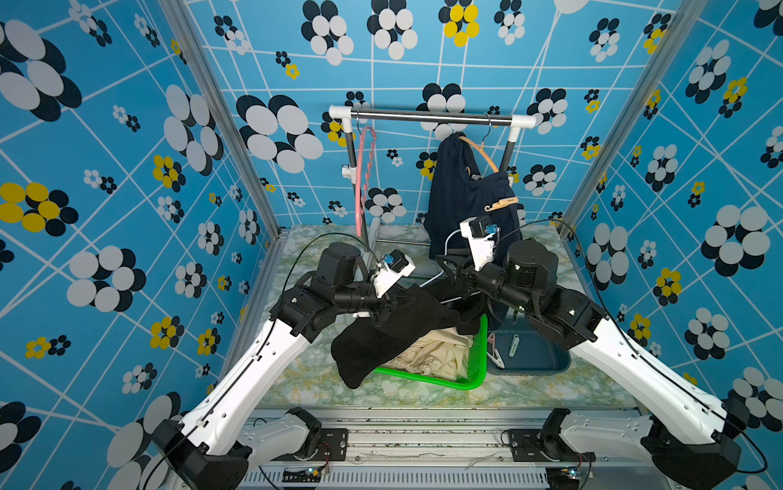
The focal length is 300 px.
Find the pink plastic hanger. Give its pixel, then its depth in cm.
(358, 214), 70.9 cm
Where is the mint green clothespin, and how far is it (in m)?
(514, 346), 0.890 m
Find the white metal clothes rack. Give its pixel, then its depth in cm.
(369, 225), 119.1 cm
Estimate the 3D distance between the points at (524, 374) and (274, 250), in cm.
99.6
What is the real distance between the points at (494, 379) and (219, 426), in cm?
70.0
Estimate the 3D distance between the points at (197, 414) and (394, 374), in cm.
46.6
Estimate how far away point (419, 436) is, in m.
0.779
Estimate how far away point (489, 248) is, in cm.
52.4
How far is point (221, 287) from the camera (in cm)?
91.7
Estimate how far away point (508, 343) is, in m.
0.915
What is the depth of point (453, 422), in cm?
81.4
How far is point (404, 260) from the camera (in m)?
0.548
